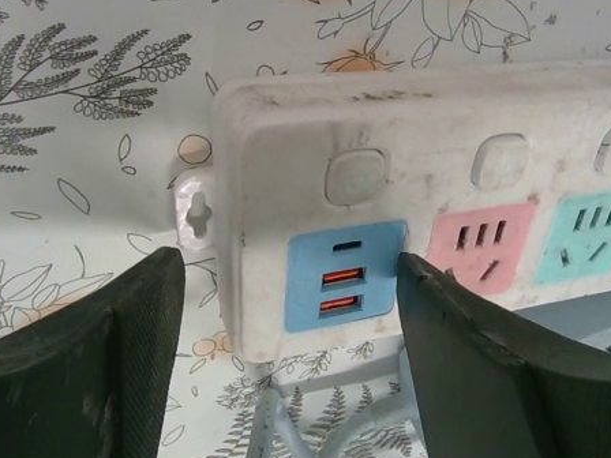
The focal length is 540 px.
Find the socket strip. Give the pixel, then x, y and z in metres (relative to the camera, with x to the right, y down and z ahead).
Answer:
[467, 111], at (0.040, -0.029, 0.132)

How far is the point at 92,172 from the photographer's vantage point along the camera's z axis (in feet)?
0.462

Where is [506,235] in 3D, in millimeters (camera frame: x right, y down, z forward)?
(60, 2, 161)

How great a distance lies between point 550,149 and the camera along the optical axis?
0.147 meters

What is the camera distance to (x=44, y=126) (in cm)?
13.0

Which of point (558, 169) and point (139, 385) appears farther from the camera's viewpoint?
point (558, 169)

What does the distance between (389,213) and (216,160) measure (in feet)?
0.157

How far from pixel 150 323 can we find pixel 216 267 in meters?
0.058

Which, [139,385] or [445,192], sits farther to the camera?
[445,192]

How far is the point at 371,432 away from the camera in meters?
0.252

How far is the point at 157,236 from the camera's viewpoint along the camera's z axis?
0.159 m

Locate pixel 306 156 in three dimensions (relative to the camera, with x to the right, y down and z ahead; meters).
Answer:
(0.000, -0.017, 0.123)

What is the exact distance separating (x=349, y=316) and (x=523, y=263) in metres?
0.058

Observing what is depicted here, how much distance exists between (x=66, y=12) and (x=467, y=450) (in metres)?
0.123

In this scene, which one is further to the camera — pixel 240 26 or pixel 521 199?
pixel 521 199

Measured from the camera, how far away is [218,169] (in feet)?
0.450

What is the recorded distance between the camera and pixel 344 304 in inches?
6.13

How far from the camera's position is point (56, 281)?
15.6cm
